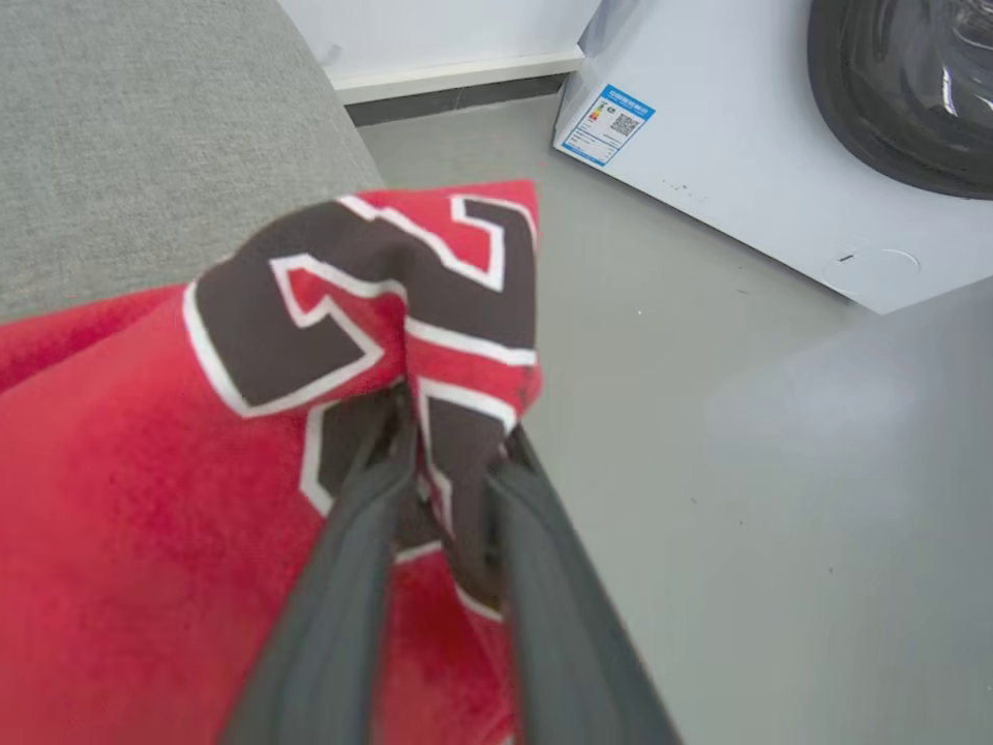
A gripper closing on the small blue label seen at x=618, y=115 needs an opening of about 7.8 centimetres.
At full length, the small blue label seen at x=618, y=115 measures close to 11.4 centimetres.
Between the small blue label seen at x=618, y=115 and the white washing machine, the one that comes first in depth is the white washing machine.
